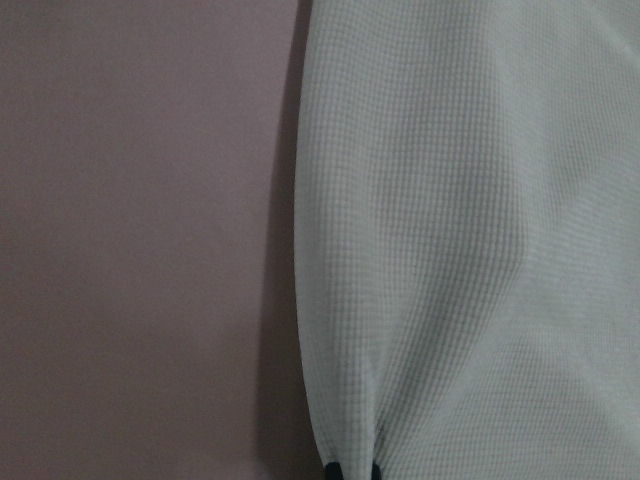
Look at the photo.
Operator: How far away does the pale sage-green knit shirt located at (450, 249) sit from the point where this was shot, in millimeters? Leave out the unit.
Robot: 163
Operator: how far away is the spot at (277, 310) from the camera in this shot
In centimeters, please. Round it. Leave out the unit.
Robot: 15
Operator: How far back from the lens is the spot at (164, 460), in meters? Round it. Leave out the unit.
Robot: 0.14
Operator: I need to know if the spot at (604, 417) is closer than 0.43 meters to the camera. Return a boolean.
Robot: true
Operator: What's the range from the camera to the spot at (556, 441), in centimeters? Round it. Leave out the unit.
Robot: 19
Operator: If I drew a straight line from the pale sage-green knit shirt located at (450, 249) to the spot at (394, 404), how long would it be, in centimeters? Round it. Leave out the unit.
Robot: 6
